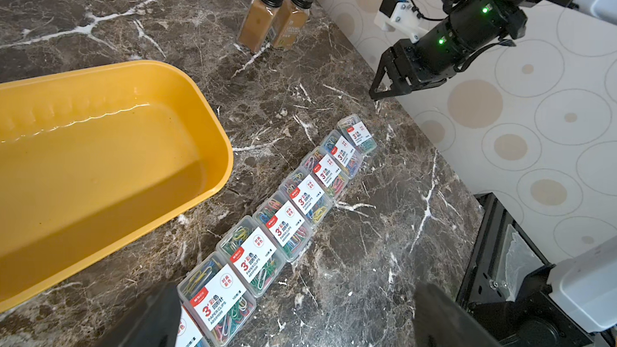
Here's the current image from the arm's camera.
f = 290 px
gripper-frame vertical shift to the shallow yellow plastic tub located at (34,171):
down 6.9 centimeters
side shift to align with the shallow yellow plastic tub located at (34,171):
left 24.9 centimeters
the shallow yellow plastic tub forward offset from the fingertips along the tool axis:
17.1 centimeters
